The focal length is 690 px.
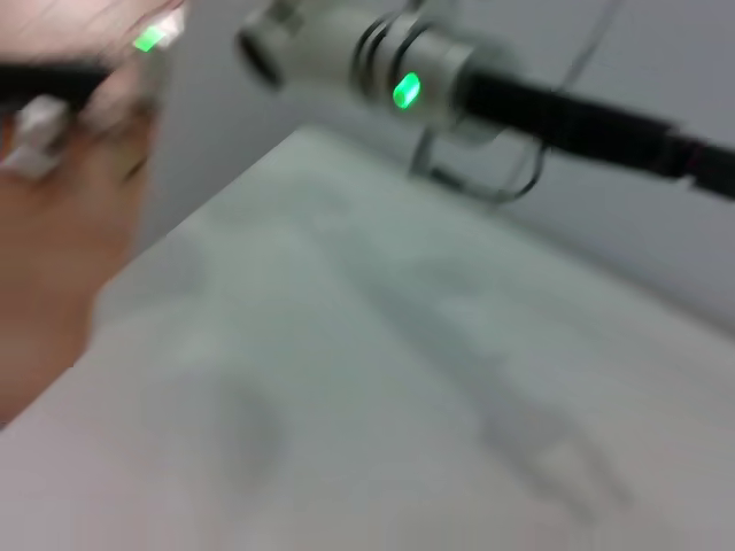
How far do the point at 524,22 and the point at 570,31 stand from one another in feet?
0.137

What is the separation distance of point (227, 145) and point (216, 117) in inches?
1.28

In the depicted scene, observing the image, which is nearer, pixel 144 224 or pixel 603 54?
pixel 603 54

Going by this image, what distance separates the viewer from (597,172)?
683mm

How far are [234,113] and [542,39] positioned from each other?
1.101 feet

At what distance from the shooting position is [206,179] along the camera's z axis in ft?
2.699

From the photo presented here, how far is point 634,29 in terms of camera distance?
0.619 meters

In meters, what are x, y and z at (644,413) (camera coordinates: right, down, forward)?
(0.206, 0.105, 0.537)

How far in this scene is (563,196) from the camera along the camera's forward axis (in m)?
0.706

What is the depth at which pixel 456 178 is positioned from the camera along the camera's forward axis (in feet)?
2.350

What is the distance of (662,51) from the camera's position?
622 millimetres

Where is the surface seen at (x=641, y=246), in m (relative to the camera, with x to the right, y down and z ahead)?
(0.273, -0.032, 0.719)

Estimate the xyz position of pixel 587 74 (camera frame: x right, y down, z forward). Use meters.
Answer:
(0.195, -0.187, 0.644)

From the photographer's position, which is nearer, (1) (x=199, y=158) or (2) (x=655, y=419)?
(2) (x=655, y=419)

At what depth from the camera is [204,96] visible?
0.769 meters

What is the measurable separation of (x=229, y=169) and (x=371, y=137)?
0.182 m

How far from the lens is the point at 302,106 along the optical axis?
74.2 centimetres

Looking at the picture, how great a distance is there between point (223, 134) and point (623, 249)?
0.452 m

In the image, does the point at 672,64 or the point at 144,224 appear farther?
the point at 144,224

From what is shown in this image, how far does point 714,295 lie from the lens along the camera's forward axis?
2.408ft

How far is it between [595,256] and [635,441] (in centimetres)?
27.4
